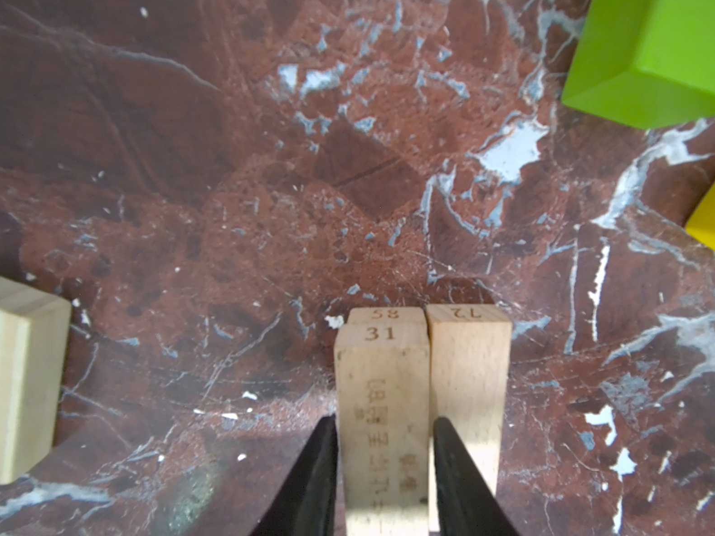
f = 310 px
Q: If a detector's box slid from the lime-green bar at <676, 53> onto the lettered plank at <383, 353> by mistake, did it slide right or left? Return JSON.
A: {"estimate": "left"}
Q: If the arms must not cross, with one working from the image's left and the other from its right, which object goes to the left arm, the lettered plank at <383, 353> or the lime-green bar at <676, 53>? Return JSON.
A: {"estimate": "the lettered plank"}
